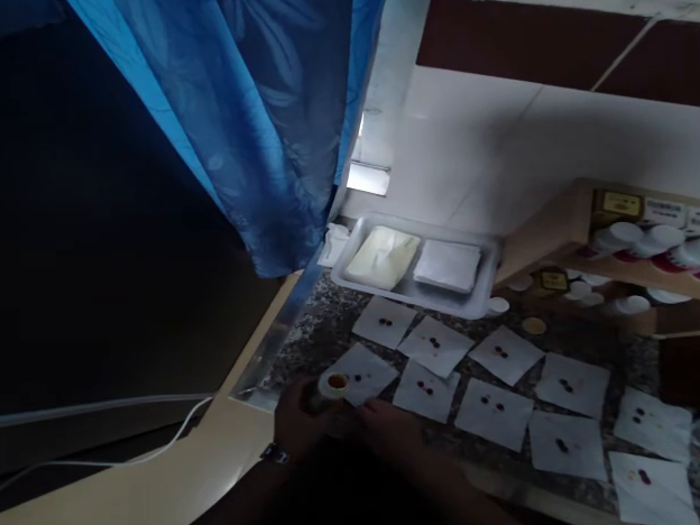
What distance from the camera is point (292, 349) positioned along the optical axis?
2.084 feet

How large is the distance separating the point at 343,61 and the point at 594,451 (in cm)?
75.5

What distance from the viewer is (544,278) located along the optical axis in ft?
2.03

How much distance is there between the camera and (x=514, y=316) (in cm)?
66.5

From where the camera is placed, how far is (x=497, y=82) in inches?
13.12

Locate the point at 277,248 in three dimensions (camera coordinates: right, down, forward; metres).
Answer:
(-0.168, -0.043, 0.796)

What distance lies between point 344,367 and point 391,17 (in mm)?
639

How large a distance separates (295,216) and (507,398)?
55.1 cm

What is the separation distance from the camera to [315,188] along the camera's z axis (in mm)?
488

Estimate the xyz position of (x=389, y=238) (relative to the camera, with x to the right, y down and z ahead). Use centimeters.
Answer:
(6.9, -6.0, 64.8)

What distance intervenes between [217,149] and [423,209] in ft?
1.24

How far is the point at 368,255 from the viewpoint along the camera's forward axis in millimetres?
629

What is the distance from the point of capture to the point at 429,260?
66.0cm

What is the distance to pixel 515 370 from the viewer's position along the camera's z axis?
24.39 inches

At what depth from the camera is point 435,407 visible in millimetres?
593

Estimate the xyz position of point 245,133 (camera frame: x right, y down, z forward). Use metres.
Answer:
(-0.135, -0.219, 0.428)

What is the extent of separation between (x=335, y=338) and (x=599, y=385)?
431 mm

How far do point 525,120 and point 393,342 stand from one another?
48.0cm
